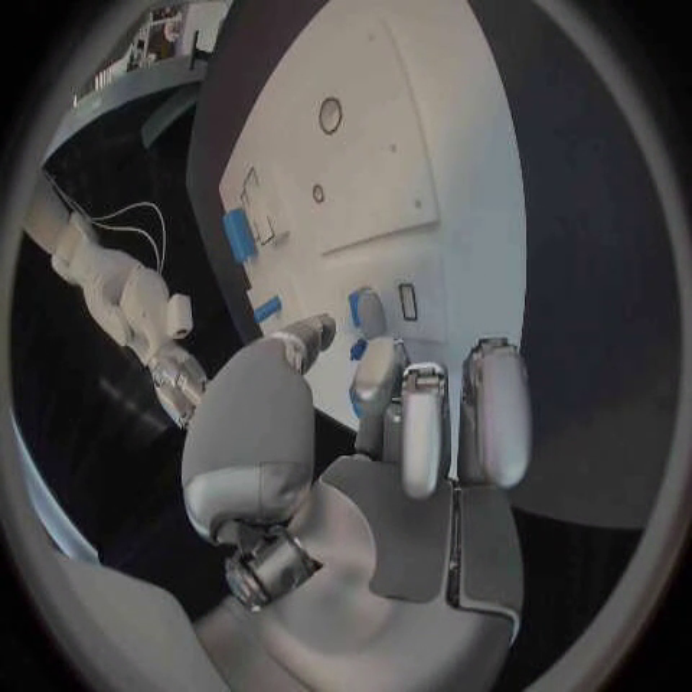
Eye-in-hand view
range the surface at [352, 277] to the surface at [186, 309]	243 millimetres.
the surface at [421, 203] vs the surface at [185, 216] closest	The surface at [421, 203].
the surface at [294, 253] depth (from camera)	194 millimetres.
